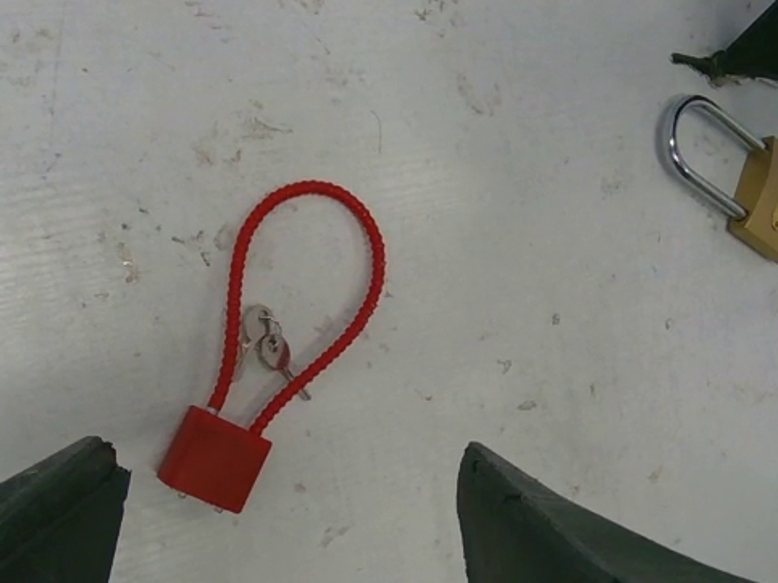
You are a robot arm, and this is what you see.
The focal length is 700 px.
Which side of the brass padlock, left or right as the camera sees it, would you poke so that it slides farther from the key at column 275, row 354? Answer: left
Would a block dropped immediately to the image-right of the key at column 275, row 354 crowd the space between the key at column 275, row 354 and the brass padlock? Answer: yes
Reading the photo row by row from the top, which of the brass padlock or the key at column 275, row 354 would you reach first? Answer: the brass padlock
